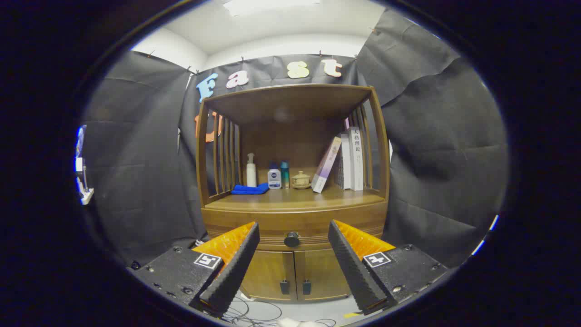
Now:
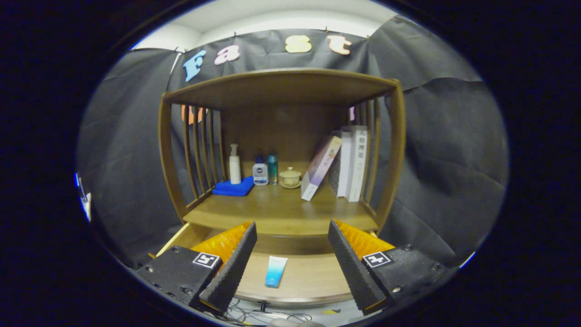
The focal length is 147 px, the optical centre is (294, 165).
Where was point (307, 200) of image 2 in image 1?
[318, 191]
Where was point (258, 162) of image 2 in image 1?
[272, 168]
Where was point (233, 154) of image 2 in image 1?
[250, 162]
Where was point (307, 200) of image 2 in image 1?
[319, 191]
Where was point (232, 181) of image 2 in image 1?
[249, 185]
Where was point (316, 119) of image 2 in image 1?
[319, 131]
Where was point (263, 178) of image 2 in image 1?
[277, 182]
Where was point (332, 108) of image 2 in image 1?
[332, 121]
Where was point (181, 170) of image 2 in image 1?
[193, 185]
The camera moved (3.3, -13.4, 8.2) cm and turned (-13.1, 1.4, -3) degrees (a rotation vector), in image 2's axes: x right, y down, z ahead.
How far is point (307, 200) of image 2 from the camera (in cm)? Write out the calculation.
Match in image 1: (319, 191)
Lens distortion: too large to triangulate
Depth ~ 45.9 cm
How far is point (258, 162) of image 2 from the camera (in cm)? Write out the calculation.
Match in image 1: (272, 168)
Lens distortion: small
Without the rotation = (272, 168) rotated by (13.1, -1.4, 3) degrees = (269, 133)
Shift in y = 133 - 162 = -29 px
Pixels from centre = 133 - 165 = -32 px
Depth = (focal length * move down - pixels from centre * move ahead) / shift = (147 * (-13.4) - (-32) * 8.2) / (-29) = (-1969.8 - (-262.4)) / (-29) = -1707.4 / (-29) = 58.9 cm
